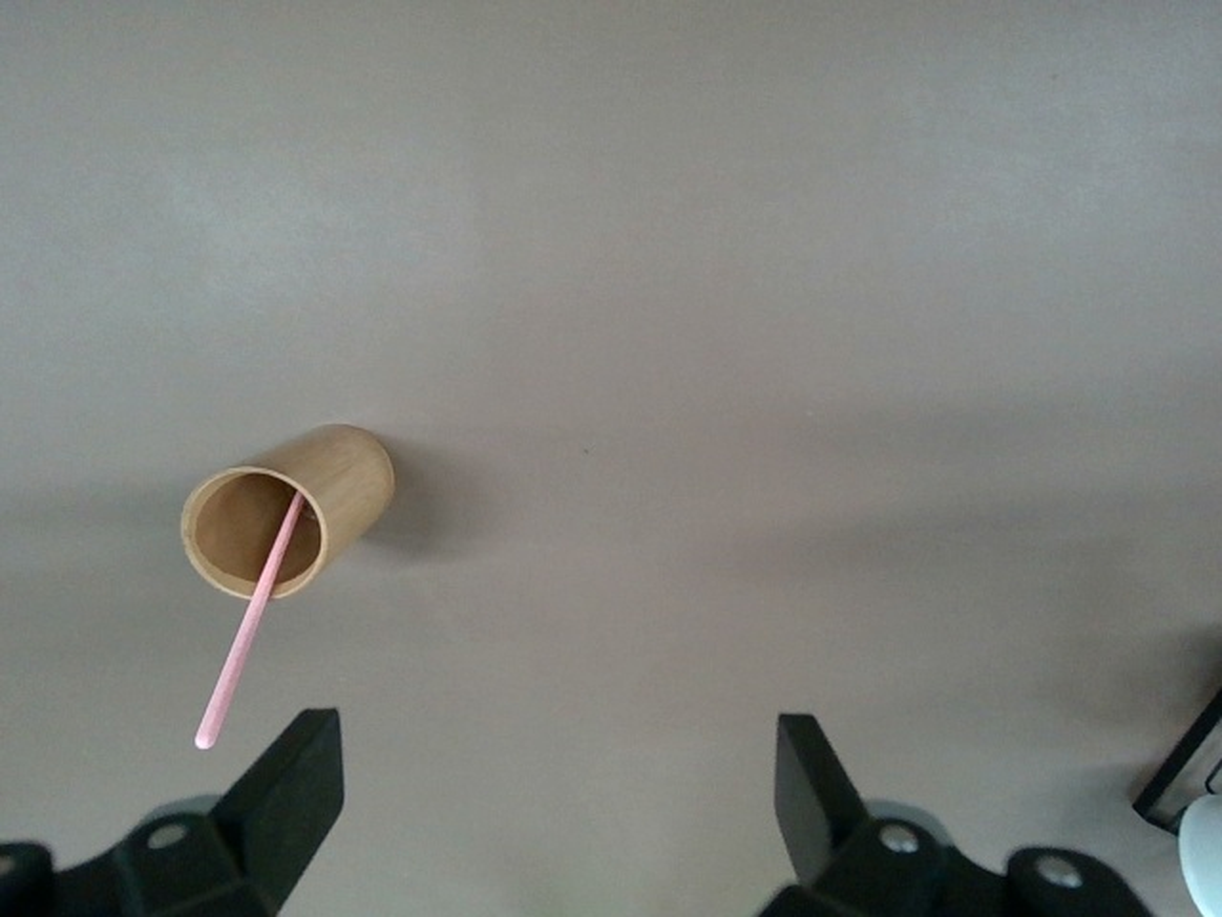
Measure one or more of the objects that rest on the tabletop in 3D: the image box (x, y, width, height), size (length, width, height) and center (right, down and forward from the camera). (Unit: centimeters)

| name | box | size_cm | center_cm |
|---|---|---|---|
| wooden cup | [181, 426, 214, 172] | [9.1, 7.9, 12.0] | [-19.6, 2.9, 47.4] |

